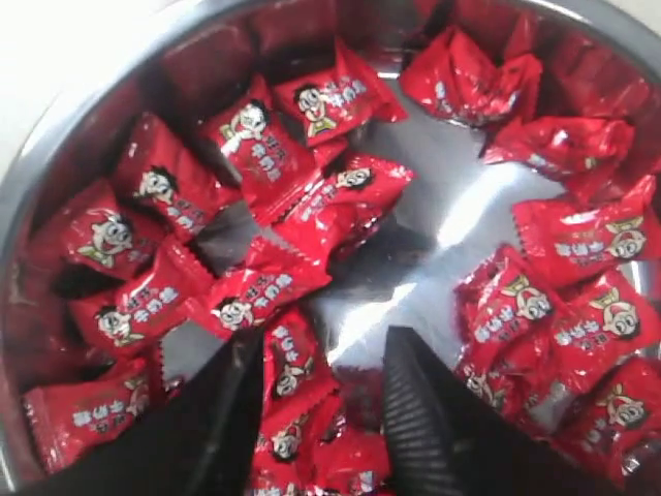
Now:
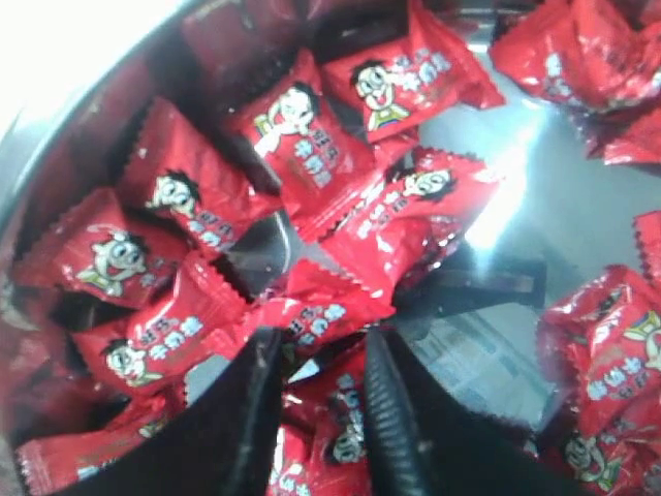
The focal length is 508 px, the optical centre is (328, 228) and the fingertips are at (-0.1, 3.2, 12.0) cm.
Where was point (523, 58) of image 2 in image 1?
[421, 84]
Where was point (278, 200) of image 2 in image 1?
[239, 192]
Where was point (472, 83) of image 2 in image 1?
[383, 102]
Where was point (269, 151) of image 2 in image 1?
[232, 152]
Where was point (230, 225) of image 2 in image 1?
[201, 211]
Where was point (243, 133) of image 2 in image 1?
[211, 139]
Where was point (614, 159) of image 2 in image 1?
[490, 160]
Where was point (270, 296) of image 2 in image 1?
[232, 271]
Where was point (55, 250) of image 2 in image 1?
[62, 228]
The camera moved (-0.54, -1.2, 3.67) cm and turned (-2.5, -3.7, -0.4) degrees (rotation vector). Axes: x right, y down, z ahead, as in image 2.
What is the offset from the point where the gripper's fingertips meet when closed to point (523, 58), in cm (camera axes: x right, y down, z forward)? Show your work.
Match in image 1: (421, 84)
Lens distortion: small
With the camera's turn undone = (421, 84) rotated by (2.5, 3.7, 0.4) degrees = (458, 58)
Parallax in x = 458 − 523 = -65 px
Pixels from centre = 458 − 328 = 130 px
Depth = (focal length × move right − pixels from centre × move ahead) ÷ parallax = (508 × (-0.54) − 130 × 3.67) ÷ (-65) = (-274.32 − 477.1) ÷ (-65) = -751.42 ÷ (-65) = 11.6 cm
Right of the camera = (x − centre x) × depth ÷ focal length = (523 − 328) × 11.6 ÷ 508 = 4.5 cm
Down from the camera = (y − centre y) × depth ÷ focal length = (58 − 228) × 11.6 ÷ 508 = -3.9 cm
Offset = (right, down, depth) − fingertips = (4.5, -3.9, 11.6) − (-0.1, 3.2, 12.0) = (4.6, -7.1, -0.4) cm
Between the fingers? no
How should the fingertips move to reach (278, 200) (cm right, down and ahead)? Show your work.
Match in image 1: (239, 192)
Lens distortion: small
With the camera's turn undone = (239, 192) rotated by (2.5, 3.7, 0.4) degrees = (273, 170)
Parallax in y = 170 − 200 = -30 px
Pixels from centre = 170 − 228 = -58 px
Depth = (focal length × move down − pixels from centre × move ahead) ÷ parallax = (508 × (-1.2) − (-58) × 3.67) ÷ (-30) = (-609.6 − (-212.86)) ÷ (-30) = -396.74 ÷ (-30) = 13.2 cm
Right of the camera = (x − centre x) × depth ÷ focal length = (278 − 328) × 13.2 ÷ 508 = -1.3 cm
Down from the camera = (y − centre y) × depth ÷ focal length = (200 − 228) × 13.2 ÷ 508 = -0.7 cm
Offset = (right, down, depth) − fingertips = (-1.3, -0.7, 13.2) − (-0.1, 3.2, 12.0) = (-1.2, -3.9, 1.2) cm
Between the fingers? no
